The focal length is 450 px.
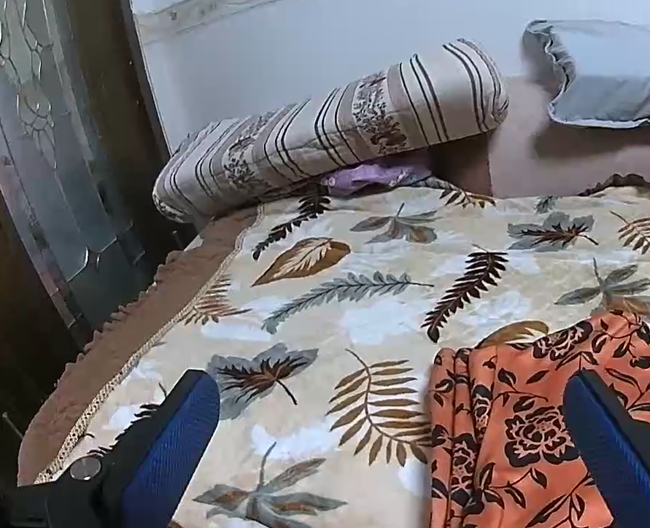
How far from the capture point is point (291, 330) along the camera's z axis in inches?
24.21

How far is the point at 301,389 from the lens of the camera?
508 millimetres

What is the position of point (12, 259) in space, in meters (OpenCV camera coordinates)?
(-0.713, -0.002, 0.832)

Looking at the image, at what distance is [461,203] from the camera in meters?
0.82

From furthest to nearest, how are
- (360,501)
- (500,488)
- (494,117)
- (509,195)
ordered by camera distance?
(509,195), (494,117), (360,501), (500,488)

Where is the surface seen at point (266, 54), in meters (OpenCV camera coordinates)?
(-0.179, -0.585, 1.159)

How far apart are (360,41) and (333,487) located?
3.424 feet

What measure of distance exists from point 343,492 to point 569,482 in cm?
20.1

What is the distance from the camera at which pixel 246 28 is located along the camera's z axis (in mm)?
1131

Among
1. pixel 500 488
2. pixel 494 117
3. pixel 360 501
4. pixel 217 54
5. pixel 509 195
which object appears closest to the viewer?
pixel 500 488

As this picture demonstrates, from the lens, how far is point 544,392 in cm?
37.1

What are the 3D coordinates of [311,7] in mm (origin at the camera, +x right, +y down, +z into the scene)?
(-56, -676, 1051)

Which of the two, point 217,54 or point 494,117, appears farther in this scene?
point 217,54

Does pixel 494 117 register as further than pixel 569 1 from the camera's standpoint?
No

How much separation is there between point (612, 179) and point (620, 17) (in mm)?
480

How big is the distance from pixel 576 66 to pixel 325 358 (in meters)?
0.66

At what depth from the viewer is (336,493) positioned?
0.38 metres

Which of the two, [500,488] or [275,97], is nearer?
[500,488]

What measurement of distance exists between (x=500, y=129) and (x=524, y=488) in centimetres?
70.8

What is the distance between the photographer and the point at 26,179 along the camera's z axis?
0.87m

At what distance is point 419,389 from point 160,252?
3.462ft

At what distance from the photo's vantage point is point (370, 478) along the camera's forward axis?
1.266 feet

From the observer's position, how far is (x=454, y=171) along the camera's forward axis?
878 millimetres
